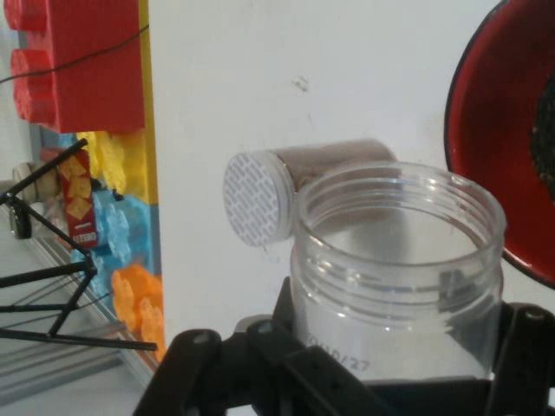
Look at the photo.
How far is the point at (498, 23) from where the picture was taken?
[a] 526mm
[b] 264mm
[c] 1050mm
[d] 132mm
[b] 264mm
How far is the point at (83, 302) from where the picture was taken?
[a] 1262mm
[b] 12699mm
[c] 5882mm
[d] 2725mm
[a] 1262mm
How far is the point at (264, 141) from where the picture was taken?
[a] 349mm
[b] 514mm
[b] 514mm
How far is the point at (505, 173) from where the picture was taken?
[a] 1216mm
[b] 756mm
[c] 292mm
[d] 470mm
[c] 292mm
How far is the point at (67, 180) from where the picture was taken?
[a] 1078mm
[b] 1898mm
[a] 1078mm
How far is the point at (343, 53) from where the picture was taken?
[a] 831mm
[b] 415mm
[b] 415mm
